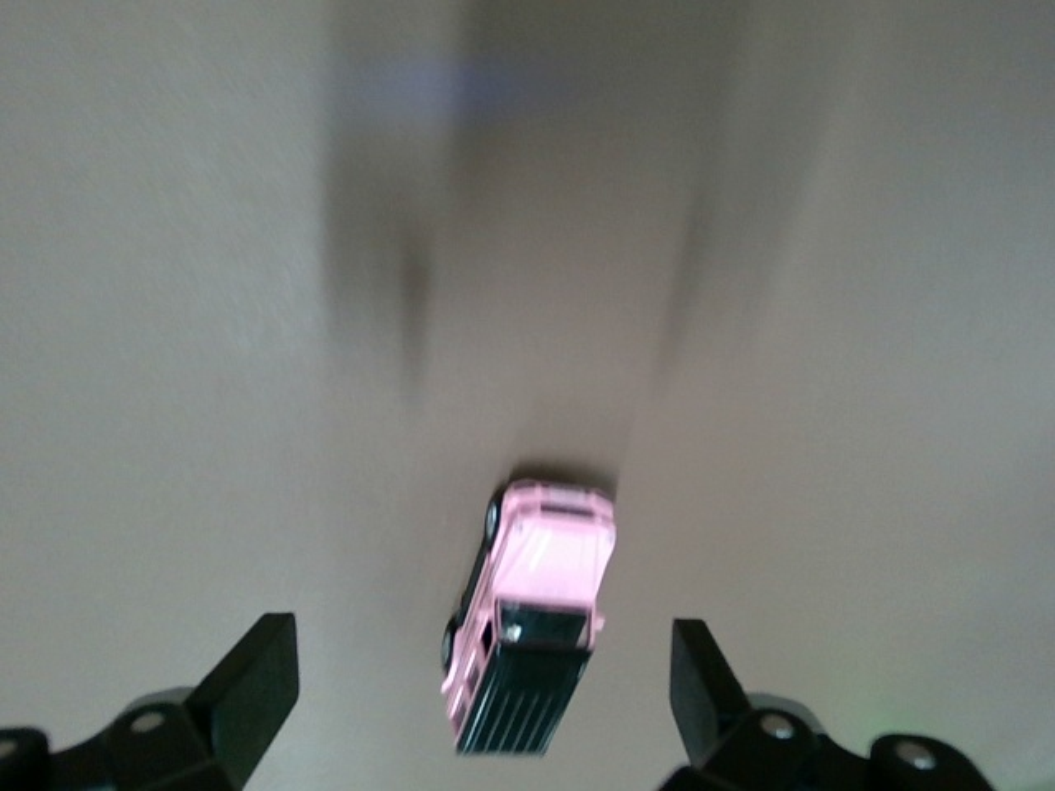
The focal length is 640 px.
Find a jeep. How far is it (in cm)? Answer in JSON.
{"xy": [531, 636], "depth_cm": 25.8}
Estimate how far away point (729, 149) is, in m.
0.211
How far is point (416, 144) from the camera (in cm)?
19.8
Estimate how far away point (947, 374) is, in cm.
27.3
